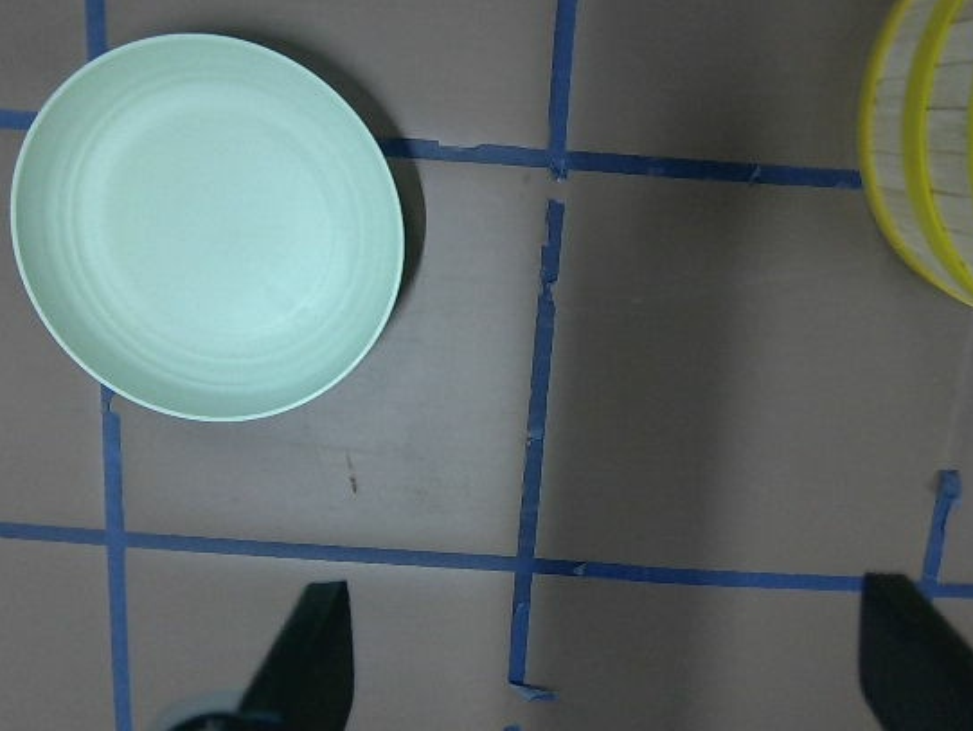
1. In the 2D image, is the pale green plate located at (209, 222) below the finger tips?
no
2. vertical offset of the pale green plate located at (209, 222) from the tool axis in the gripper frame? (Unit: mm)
67 mm up
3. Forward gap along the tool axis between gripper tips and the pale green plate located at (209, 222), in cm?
29.9 cm
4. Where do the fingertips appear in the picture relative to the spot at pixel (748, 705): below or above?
above
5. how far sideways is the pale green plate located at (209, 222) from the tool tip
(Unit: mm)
191 mm left
